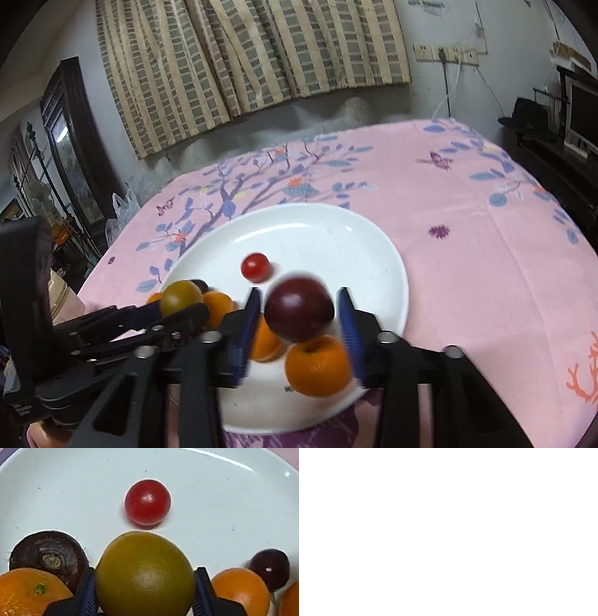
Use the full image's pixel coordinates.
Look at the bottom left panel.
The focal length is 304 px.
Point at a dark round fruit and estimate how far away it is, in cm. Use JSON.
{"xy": [49, 555], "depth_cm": 15.1}
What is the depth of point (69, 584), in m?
0.143
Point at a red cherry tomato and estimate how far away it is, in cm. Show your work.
Pixel: (146, 502)
Opposite edges: (125, 495), (168, 511)
Size in the image = √((168 - 125)² + (511 - 495)²) = 46 px
Actual size ≈ 3.0 cm
Depth = focal length · actual size / size in the image = 304 · 3.0 / 46 = 19.8 cm
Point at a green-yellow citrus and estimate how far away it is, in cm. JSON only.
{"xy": [145, 589], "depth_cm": 10.5}
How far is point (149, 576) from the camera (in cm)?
10.6
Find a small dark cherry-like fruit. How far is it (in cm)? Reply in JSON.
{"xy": [269, 567], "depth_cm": 17.1}
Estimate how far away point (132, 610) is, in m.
0.105
